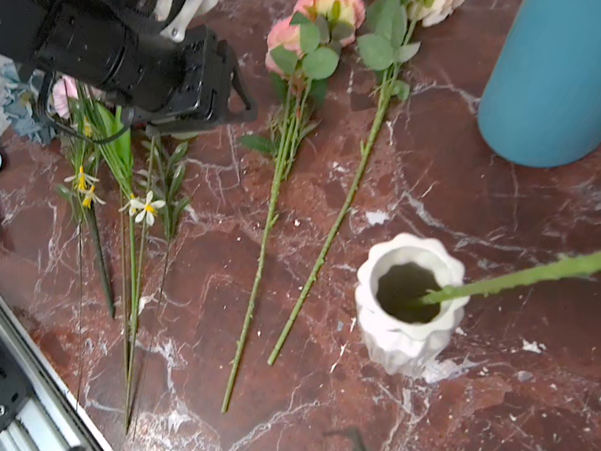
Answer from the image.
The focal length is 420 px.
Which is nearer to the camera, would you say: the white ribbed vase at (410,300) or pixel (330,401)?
white ribbed vase at (410,300)
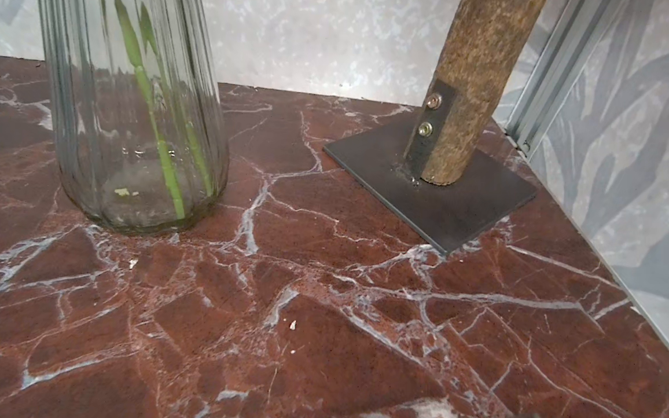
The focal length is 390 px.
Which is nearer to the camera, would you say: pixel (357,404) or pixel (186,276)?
pixel (357,404)
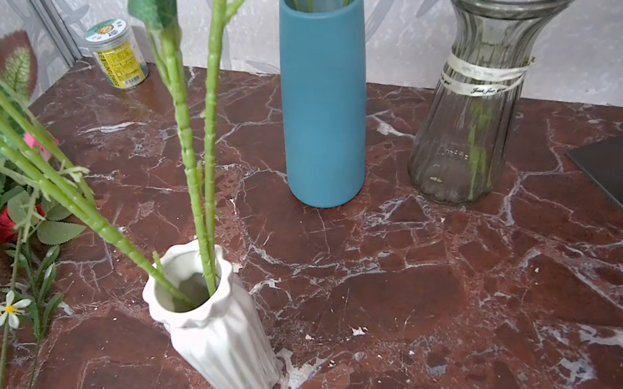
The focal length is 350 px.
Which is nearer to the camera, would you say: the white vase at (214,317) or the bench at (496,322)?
white vase
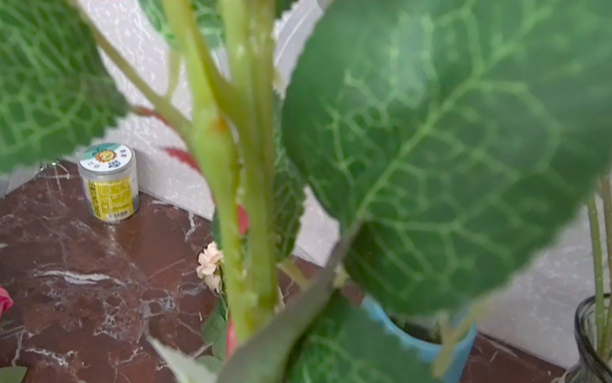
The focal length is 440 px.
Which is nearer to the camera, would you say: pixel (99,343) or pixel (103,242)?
pixel (99,343)
